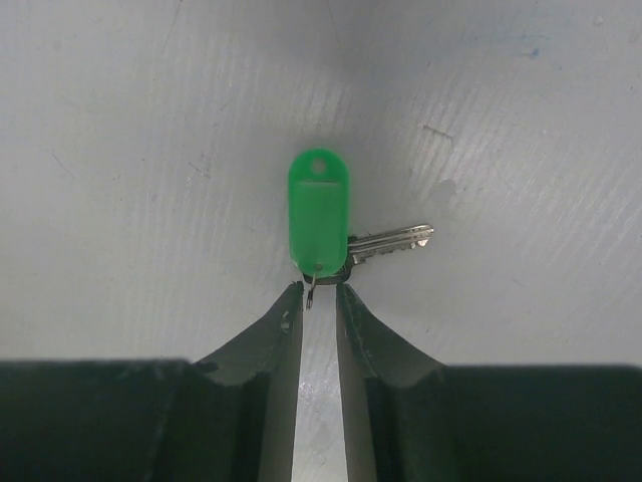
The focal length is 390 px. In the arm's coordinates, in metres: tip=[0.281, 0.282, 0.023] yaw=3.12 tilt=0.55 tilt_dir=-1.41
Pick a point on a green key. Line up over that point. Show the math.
Green key: pixel (319, 178)
Where the gripper would land: (321, 282)
Gap right in the picture ≈ -0.001 m
Gap up in the picture ≈ 0.043 m
Picture right, in the arm's axes = (cos(yaw), sin(yaw)) = (cos(3.12), sin(3.12)) = (-1.000, 0.022)
Picture up, in the arm's axes = (-sin(yaw), cos(yaw)) = (-0.022, -1.000)
Move = gap right * picture right + gap up * picture up = -0.001 * (-1.000, 0.022) + 0.043 * (-0.022, -1.000) = (0.000, -0.043) m
New position = tip + move = (0.281, 0.282) + (0.000, -0.043) = (0.281, 0.239) m
Length of the move = sqrt(0.000^2 + (-0.043)^2) = 0.043 m
Lined up already (within 0.02 m)? 0.043 >= 0.02, so no
